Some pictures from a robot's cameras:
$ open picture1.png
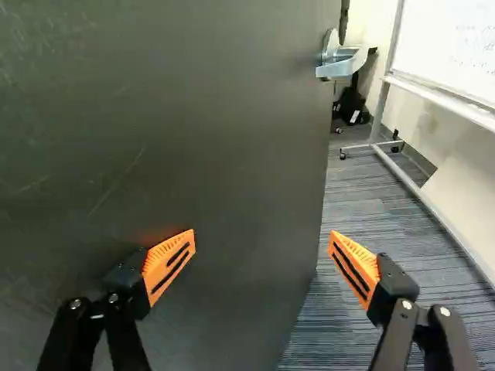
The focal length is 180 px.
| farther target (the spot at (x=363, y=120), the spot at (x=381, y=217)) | spot at (x=363, y=120) |
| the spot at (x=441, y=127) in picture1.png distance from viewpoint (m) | 1.28 |
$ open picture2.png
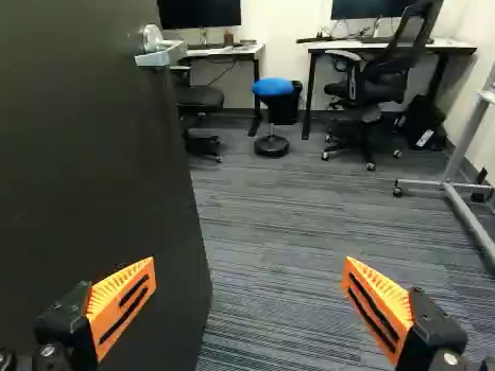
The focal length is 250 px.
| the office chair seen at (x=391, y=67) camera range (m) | 1.75 |
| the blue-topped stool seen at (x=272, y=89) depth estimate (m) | 1.98 |
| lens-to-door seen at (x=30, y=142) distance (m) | 0.26 |
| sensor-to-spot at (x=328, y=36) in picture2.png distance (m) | 2.55 |
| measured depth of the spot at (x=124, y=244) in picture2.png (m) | 0.43 |
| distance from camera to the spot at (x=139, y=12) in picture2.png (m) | 0.48 |
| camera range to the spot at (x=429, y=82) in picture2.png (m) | 2.52 |
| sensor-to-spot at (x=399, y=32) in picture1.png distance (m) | 1.18 |
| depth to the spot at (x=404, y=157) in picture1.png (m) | 1.67 |
